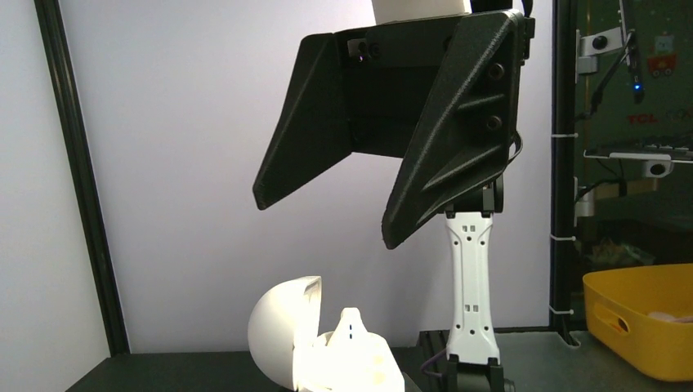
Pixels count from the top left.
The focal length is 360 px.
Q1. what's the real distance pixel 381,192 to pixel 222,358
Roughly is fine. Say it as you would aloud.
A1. Four hundred ninety-nine millimetres.

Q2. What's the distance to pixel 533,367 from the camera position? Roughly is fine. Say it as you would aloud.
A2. Six hundred fifty-one millimetres.

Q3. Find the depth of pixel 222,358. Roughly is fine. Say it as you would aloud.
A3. Seven hundred seventy-one millimetres.

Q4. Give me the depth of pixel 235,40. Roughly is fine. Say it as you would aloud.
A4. Seven hundred twenty-two millimetres.

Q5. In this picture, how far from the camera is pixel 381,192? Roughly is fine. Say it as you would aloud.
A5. Seven hundred fifty-eight millimetres.

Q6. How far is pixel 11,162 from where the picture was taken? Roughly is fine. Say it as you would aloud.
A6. Six hundred forty-six millimetres.

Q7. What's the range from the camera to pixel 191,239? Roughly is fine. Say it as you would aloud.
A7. Eight hundred six millimetres.

